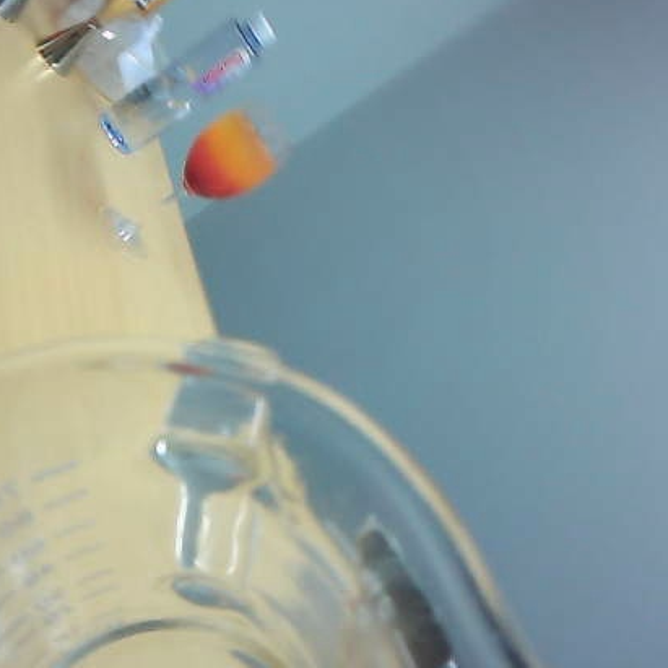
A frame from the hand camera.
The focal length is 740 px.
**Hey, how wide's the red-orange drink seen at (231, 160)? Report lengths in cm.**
9.0 centimeters

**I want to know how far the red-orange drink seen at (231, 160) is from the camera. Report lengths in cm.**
72.4 centimeters

